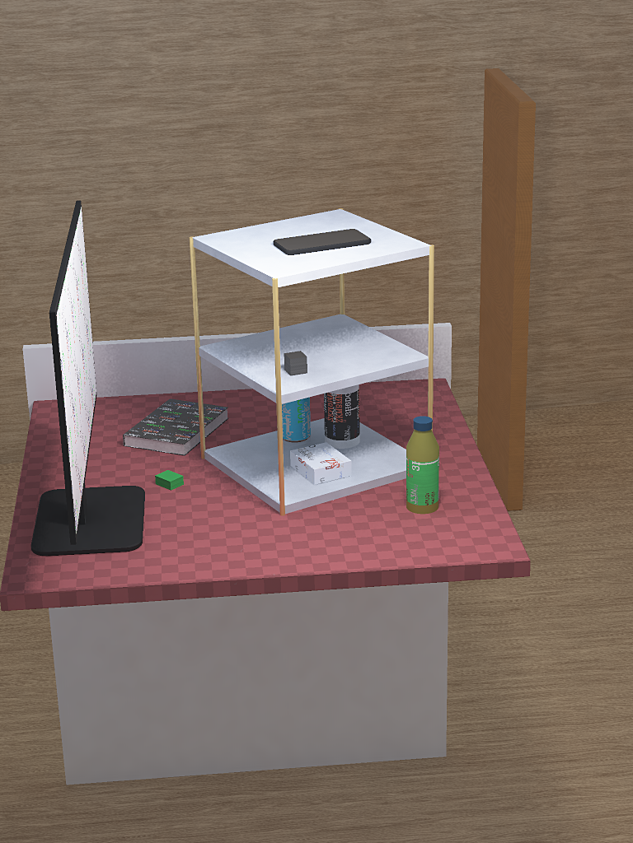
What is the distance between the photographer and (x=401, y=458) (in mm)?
2694

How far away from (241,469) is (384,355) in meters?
0.307

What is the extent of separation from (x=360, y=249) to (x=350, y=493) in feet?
1.310

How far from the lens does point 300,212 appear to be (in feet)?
15.553

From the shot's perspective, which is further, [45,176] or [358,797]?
[45,176]

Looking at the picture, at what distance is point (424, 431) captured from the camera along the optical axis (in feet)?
8.179

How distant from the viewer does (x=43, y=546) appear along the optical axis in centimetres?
243.9

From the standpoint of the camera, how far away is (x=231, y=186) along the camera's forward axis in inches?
183.72

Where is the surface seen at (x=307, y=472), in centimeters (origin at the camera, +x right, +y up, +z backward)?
(-1.6, -8.5, -262.3)

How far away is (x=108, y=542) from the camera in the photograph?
2.444 metres

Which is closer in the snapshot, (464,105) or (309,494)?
(309,494)

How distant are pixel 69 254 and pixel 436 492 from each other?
68.3cm

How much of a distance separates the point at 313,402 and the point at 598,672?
1167 mm

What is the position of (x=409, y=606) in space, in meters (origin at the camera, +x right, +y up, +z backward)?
(0.189, -0.377, -3.259)

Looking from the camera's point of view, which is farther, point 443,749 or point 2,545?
point 2,545

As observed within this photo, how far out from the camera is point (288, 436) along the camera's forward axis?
2.761 m

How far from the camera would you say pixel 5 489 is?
4.685 metres
